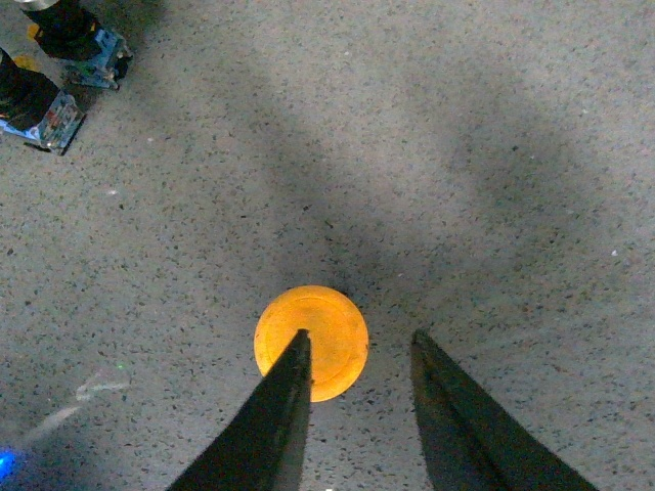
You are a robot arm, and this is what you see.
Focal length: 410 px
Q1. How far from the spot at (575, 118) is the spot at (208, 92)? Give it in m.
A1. 0.212 m

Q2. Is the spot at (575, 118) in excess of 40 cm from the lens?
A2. No

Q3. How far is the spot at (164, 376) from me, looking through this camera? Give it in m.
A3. 0.198 m

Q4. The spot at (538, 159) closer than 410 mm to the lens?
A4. Yes

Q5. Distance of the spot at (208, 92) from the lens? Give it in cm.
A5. 24.5 cm

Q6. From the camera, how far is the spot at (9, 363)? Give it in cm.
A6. 20.5 cm

